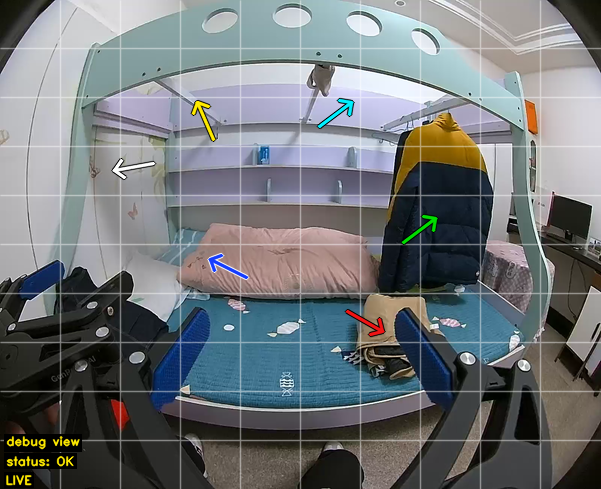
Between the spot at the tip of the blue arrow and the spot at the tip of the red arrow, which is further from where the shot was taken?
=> spot at the tip of the blue arrow
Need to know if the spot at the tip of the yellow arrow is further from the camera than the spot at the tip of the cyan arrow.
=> no
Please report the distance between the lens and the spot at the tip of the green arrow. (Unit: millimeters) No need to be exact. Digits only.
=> 846
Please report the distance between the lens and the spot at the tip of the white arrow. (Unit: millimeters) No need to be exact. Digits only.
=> 802
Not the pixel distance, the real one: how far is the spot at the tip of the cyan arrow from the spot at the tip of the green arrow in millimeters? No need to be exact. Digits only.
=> 1042
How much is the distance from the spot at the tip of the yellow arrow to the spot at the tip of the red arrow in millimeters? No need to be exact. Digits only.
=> 1238
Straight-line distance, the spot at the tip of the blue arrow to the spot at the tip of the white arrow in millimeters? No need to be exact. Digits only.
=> 684
